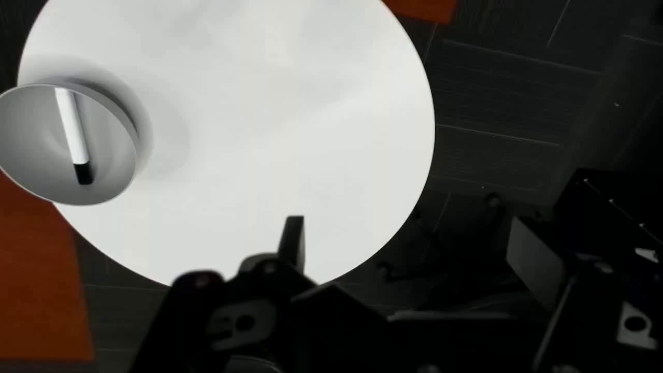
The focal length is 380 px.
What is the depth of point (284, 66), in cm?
51.7
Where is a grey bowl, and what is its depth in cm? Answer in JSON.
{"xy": [36, 145], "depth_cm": 52.3}
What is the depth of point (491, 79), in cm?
126.3
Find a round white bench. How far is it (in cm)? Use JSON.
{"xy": [310, 130], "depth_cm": 57.1}
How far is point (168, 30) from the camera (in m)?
0.48
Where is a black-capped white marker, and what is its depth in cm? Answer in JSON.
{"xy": [74, 132], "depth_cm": 50.8}
